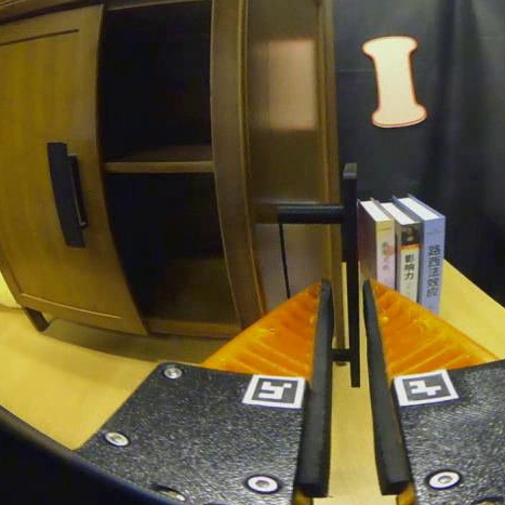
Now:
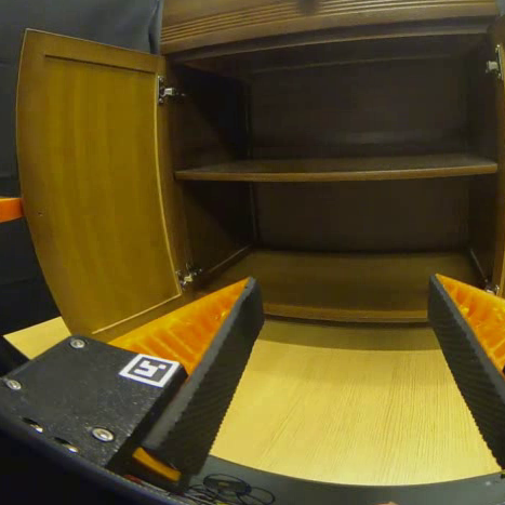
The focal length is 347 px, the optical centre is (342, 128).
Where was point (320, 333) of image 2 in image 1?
[154, 346]
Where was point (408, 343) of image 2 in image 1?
hidden
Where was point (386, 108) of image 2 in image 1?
hidden
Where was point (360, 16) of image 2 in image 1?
out of view
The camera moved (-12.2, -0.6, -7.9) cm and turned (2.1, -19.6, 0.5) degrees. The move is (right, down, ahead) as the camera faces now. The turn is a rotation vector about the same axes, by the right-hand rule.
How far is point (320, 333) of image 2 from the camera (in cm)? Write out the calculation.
In image 1: (154, 346)
Lens distortion: too large to triangulate
Depth by eye ≈ 57.4 cm
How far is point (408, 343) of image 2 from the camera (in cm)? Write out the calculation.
In image 1: hidden, so can't triangulate
Depth by eye ≈ 51.3 cm
